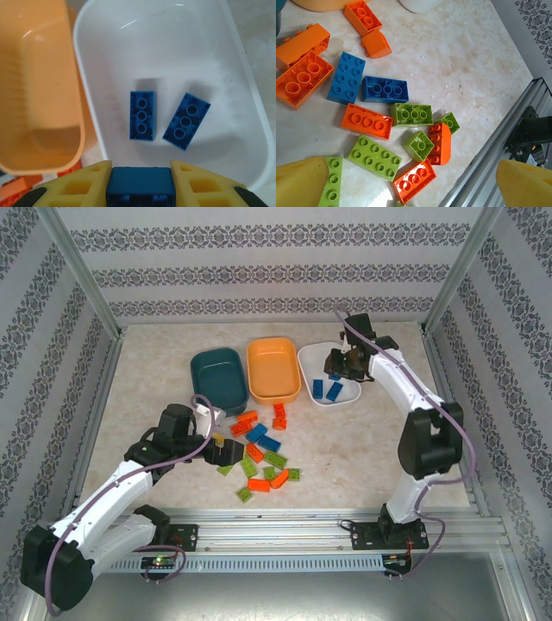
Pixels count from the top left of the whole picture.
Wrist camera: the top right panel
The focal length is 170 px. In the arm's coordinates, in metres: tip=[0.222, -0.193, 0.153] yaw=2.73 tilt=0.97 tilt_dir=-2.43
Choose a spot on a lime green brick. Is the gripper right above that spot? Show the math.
Lime green brick: at (331, 185)
Spot straight below the gripper: (349, 169)
Offset right in the picture ≈ -0.020 m
Offset up in the picture ≈ -0.017 m
Picture right, in the arm's axes = (cos(yaw), sin(yaw)) = (cos(2.73), sin(2.73)) = (-0.916, 0.400)
Picture up, in the arm's axes = (-sin(yaw), cos(yaw)) = (-0.400, -0.916)
Move = offset right × picture right + offset up × picture up = -0.020 × (-0.916, 0.400) + (-0.017) × (-0.400, -0.916) = (0.025, 0.008) m
Target = tip + move = (0.222, -0.193) + (0.025, 0.008) = (0.247, -0.185) m
Distance to move = √(0.025² + 0.008²) = 0.026 m
Lined up (within 0.02 m)? 0.026 ≥ 0.02, so no
